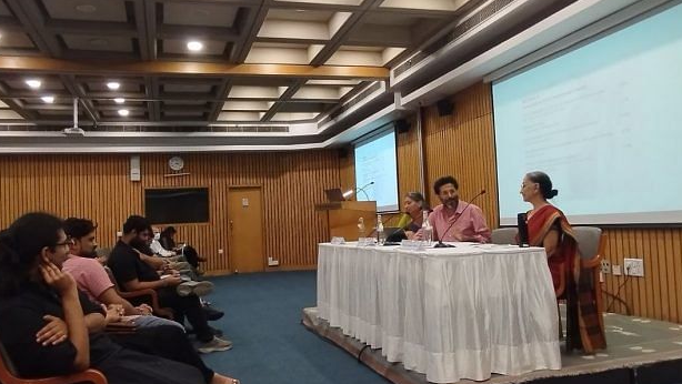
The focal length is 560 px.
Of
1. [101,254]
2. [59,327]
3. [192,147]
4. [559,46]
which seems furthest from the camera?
[192,147]

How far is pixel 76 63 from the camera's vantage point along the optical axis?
6652 mm

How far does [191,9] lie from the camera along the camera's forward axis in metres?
5.44

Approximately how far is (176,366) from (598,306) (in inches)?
98.9

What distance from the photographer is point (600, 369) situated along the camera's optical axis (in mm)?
3022

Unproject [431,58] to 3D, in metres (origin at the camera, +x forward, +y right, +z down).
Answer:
(6.57, 1.06, -1.57)

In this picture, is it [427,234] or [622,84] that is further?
[622,84]

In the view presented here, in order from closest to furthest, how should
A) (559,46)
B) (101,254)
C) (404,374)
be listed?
(404,374) → (559,46) → (101,254)

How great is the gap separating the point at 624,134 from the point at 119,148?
9.11m

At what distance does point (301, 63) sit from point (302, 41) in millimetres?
968

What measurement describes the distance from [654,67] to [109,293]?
4132mm

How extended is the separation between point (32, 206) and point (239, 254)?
4071 mm

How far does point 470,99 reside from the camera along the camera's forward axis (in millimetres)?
6835

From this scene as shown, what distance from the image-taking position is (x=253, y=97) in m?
9.08

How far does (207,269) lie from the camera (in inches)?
453

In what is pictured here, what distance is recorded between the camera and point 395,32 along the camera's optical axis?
655 cm

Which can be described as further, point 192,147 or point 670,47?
point 192,147

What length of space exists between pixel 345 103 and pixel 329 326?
580 centimetres

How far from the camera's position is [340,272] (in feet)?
14.8

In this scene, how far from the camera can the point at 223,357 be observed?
168 inches

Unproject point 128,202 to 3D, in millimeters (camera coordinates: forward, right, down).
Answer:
(11202, -4260, 211)

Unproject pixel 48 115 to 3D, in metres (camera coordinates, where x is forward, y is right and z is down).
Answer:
(9.93, -5.21, -1.35)
